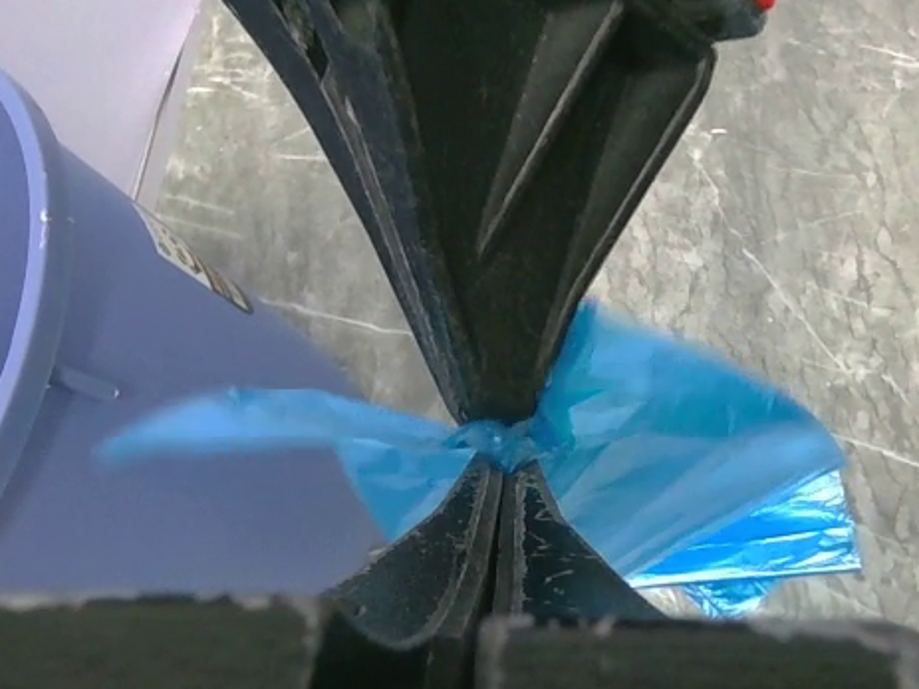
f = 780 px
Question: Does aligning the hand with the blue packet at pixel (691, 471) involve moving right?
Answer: yep

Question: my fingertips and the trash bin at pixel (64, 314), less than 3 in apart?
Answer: nope

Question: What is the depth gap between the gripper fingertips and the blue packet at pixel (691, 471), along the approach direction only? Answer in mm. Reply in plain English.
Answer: Measured along the approach axis, the fingertips are short of the blue packet at pixel (691, 471) by 17 mm.

